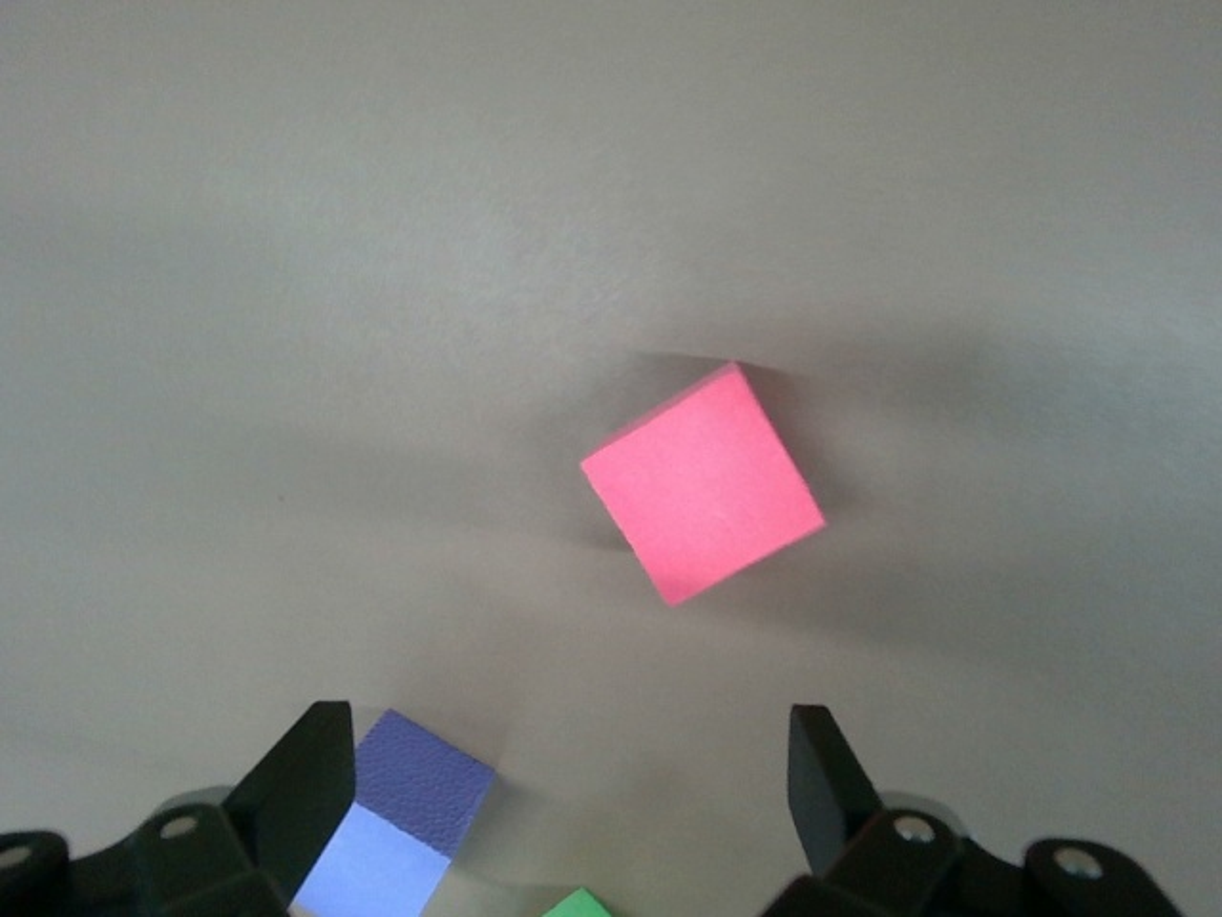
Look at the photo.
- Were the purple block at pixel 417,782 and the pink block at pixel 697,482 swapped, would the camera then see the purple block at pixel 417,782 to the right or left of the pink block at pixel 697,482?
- right
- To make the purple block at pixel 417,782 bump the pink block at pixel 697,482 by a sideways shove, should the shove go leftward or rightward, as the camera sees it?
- rightward
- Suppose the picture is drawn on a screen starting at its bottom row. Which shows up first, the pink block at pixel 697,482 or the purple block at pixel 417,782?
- the purple block
